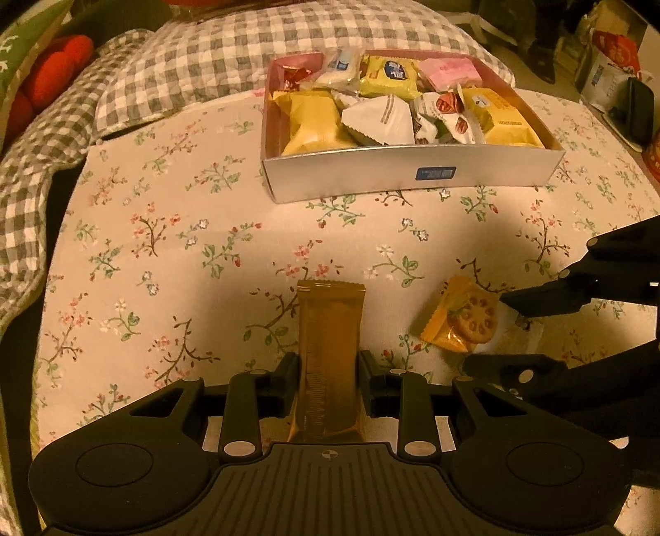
The estimated depth of the grey checked cushion seen at <206, 62> from the camera is twenty-seven centimetres.
The z-distance from the camera to the packet seen at <462, 319> is fifteen centimetres.
The range from the camera to the long gold-brown snack bar seen at <330, 330> is sixteen centimetres.
Measured in 3D, the distance from the packet seen at <462, 319> to the grey checked cushion seen at <206, 62> is thirty-eight centimetres.
